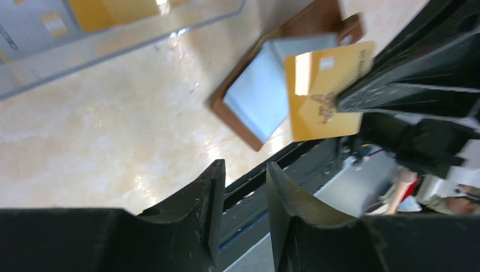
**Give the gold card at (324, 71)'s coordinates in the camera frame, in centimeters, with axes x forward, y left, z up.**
[16.2, -5.3, 4.3]

